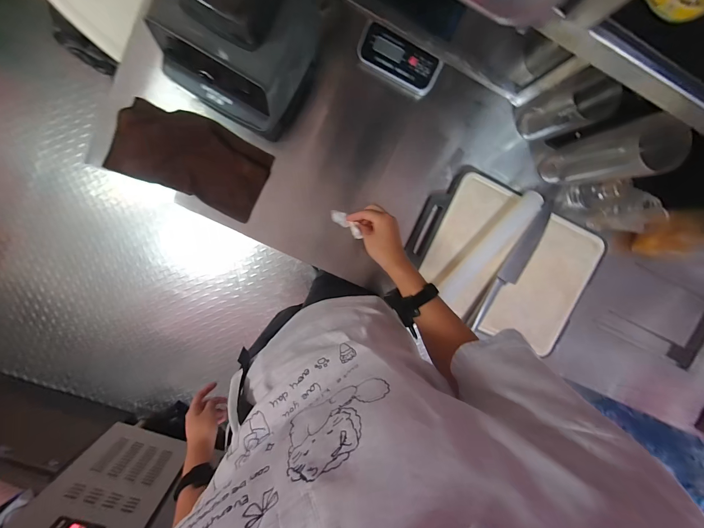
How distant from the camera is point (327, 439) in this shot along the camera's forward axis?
0.255m

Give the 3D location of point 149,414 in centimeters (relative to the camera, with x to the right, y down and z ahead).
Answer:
(-96.8, 72.1, 141.4)

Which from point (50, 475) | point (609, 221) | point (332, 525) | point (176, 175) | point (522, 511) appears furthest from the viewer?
point (50, 475)

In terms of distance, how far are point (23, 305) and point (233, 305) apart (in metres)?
0.906

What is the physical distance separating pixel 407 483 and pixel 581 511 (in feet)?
0.324

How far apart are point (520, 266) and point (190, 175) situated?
703mm

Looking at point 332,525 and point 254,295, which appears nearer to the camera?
point 332,525

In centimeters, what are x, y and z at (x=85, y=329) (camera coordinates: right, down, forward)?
(-122.9, 30.1, 136.6)

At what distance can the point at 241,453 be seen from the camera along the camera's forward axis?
344mm

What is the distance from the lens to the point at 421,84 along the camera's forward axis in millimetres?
582

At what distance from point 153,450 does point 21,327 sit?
0.830m

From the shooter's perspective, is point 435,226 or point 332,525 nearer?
point 332,525

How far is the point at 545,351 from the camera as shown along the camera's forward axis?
2.185 feet

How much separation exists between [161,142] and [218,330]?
40.36 inches

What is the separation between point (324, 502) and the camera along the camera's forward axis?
0.671ft

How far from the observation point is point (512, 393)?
28.5 cm

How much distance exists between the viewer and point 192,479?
0.477 m

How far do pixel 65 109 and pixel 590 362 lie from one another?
6.644 feet

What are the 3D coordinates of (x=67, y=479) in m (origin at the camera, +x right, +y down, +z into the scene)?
(-0.958, 0.724, 0.995)

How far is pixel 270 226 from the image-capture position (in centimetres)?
60.9

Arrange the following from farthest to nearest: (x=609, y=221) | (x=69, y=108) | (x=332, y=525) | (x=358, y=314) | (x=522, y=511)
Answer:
(x=69, y=108), (x=609, y=221), (x=358, y=314), (x=332, y=525), (x=522, y=511)

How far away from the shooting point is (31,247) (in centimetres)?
129.2

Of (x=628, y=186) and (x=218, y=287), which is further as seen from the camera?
(x=218, y=287)
